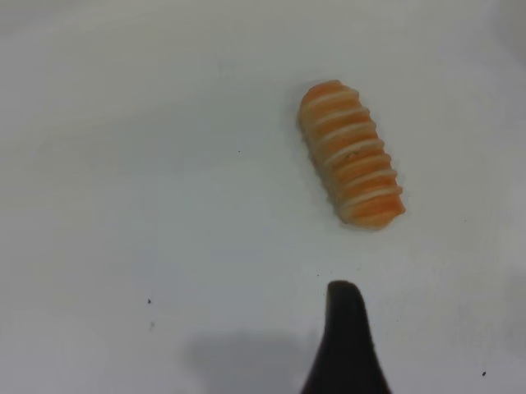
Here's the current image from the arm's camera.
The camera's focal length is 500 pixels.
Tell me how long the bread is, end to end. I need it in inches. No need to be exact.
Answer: 6 in.
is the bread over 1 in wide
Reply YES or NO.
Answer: YES.
